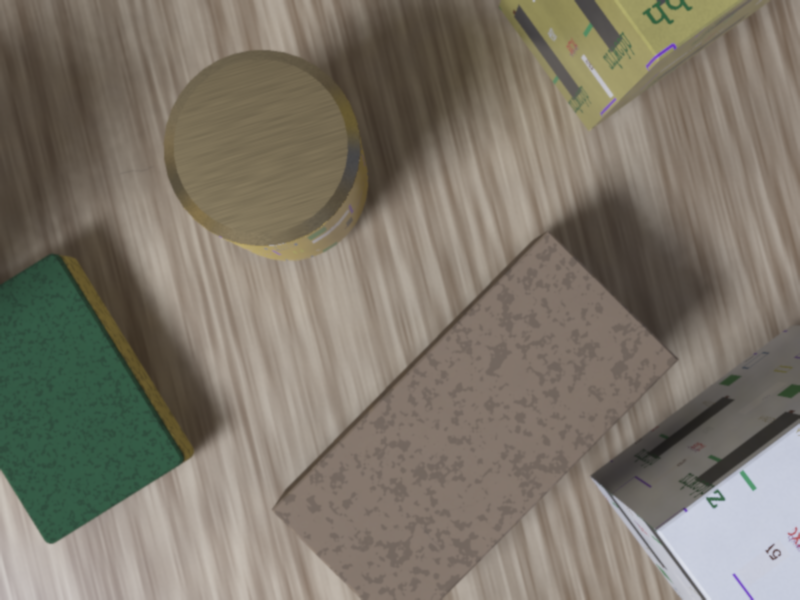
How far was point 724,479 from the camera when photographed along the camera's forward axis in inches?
17.20

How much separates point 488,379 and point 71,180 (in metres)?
0.20

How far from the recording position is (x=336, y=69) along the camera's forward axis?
594 mm

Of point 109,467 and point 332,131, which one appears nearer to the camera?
point 332,131

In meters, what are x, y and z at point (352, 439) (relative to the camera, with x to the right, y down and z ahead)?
(-0.018, 0.052, 0.527)

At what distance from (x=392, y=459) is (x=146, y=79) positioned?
7.70 inches

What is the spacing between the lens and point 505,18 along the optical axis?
59.4 centimetres

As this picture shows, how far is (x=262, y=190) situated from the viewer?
18.55 inches

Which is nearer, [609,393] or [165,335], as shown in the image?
[609,393]

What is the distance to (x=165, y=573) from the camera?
1.939 ft

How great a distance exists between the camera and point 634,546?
591mm

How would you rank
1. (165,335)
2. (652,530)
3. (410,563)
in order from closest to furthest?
(652,530) → (410,563) → (165,335)

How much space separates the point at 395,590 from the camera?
0.53m

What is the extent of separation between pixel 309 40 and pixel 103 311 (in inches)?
5.57

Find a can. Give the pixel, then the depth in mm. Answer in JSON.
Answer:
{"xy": [267, 155], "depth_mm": 471}

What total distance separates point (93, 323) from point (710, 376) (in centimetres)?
25.4

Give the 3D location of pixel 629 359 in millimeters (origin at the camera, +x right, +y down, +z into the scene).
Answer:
(85, 22, 527)

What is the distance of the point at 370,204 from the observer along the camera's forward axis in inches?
23.36
